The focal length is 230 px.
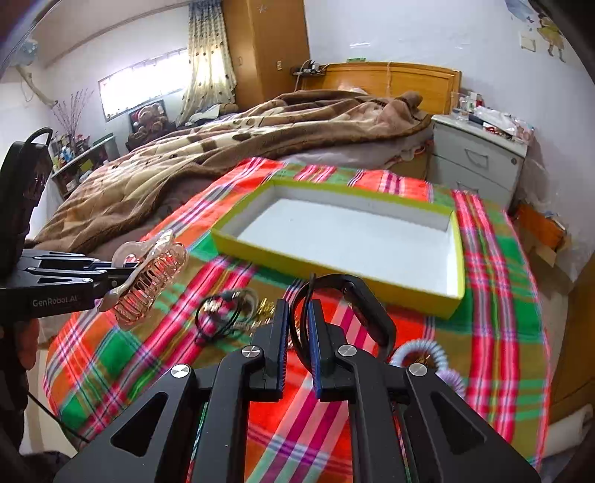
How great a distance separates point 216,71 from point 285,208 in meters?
2.58

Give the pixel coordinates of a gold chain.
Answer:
[266,308]

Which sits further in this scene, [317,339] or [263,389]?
[317,339]

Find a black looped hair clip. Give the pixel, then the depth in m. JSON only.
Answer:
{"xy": [363, 301], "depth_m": 0.120}

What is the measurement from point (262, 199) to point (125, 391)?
316 mm

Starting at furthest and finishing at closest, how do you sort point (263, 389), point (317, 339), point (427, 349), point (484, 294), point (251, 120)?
1. point (251, 120)
2. point (484, 294)
3. point (427, 349)
4. point (317, 339)
5. point (263, 389)

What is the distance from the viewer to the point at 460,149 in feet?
2.08

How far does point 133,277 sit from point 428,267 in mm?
279

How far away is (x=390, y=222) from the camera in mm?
289

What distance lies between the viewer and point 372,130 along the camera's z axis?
26.70 inches

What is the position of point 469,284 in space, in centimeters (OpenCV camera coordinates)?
(19.0, 3.9, 19.7)

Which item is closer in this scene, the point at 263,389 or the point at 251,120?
the point at 263,389

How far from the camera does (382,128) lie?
0.70 m

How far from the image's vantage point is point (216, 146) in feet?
2.68

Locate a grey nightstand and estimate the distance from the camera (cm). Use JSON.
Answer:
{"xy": [479, 163], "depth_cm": 58.9}

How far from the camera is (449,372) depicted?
0.400 ft

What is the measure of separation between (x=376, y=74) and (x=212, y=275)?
1589 mm

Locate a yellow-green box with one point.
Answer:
(334, 267)

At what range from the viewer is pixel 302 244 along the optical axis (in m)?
0.27

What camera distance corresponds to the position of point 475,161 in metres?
0.60

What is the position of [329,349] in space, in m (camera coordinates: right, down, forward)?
(0.012, 0.036, 0.075)
